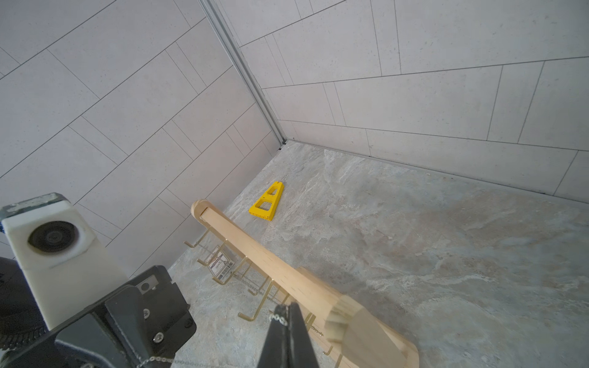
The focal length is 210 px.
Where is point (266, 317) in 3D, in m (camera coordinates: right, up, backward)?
(-0.041, -0.243, -0.439)

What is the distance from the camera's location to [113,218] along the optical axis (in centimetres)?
64.0

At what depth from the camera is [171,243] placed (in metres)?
0.76

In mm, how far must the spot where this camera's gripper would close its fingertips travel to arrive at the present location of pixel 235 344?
431

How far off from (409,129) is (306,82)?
29.2 centimetres

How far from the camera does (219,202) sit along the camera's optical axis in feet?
2.68

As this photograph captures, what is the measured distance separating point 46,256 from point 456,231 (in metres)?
0.52

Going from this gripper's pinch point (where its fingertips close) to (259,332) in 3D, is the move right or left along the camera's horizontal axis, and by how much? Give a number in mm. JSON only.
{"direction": "left", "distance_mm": 53}

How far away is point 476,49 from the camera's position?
28.9cm

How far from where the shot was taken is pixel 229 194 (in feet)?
2.73

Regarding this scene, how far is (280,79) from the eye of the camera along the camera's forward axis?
2.089 feet

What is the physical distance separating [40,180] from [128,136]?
223 millimetres

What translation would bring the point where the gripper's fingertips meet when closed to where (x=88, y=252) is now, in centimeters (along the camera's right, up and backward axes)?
(-16.3, 0.6, -7.5)

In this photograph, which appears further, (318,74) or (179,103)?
(179,103)

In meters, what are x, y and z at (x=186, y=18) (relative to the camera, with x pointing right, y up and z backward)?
(-0.285, 0.474, -0.594)

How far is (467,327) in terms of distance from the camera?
290mm

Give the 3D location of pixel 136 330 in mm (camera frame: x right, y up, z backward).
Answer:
(-103, -88, -143)

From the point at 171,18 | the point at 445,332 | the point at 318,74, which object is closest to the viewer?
the point at 445,332

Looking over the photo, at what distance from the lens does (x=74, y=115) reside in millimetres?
528

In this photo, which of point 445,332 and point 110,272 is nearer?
point 110,272

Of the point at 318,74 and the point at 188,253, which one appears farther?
the point at 188,253

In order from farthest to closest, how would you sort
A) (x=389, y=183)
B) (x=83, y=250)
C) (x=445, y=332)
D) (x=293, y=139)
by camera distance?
(x=293, y=139)
(x=389, y=183)
(x=445, y=332)
(x=83, y=250)

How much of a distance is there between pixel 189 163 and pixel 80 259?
59.4 centimetres

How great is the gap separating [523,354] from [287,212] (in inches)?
18.38

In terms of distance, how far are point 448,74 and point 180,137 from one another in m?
0.70

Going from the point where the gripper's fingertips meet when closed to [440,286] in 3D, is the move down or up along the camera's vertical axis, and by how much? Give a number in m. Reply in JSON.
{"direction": "down", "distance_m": 0.086}

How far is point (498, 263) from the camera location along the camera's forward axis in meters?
0.31
